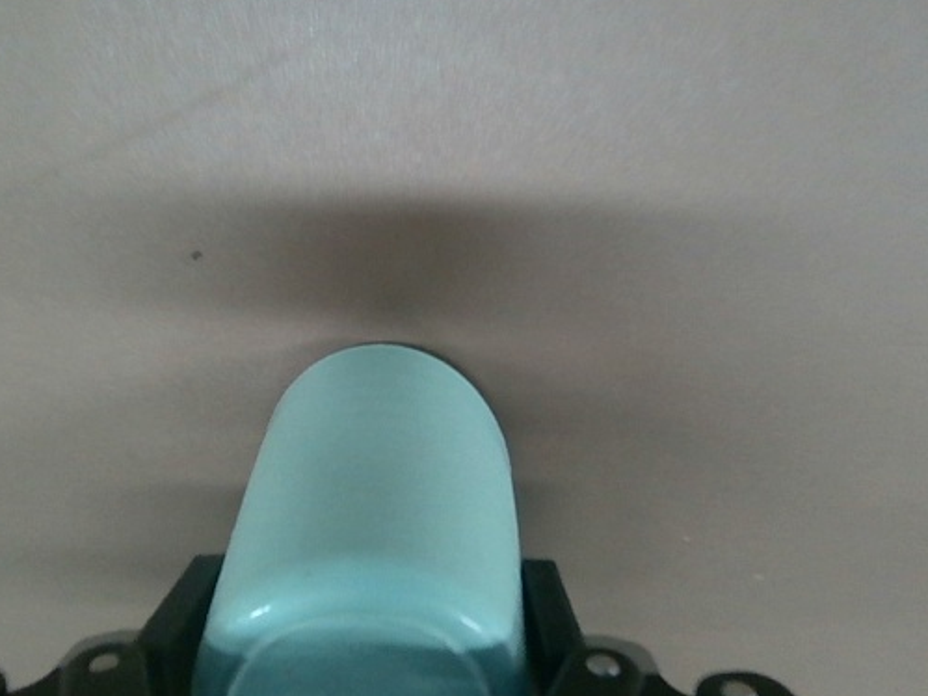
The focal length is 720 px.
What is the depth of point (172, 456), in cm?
19.7
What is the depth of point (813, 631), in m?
0.21
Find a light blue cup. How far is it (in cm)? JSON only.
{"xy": [361, 650], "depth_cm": 11.6}
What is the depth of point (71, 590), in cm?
20.8
